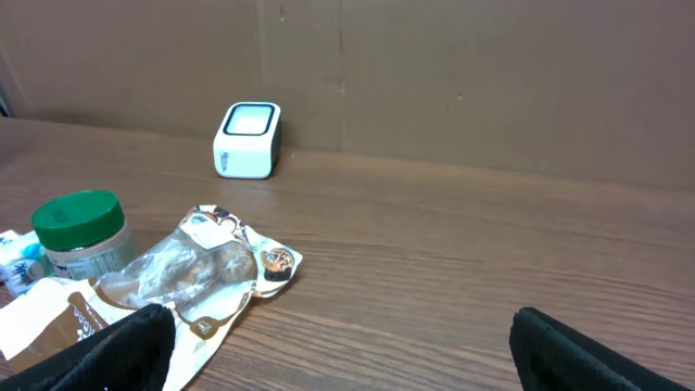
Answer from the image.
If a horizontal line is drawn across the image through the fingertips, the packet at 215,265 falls above it.
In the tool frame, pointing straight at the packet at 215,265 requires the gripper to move down.
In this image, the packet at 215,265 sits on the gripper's left.
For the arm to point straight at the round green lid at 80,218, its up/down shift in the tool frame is 0.073 m down.
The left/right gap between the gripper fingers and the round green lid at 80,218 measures 0.227 m left.
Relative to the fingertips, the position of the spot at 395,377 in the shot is lower.
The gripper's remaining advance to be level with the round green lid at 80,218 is 0.190 m.
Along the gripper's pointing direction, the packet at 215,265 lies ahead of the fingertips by 0.194 m.
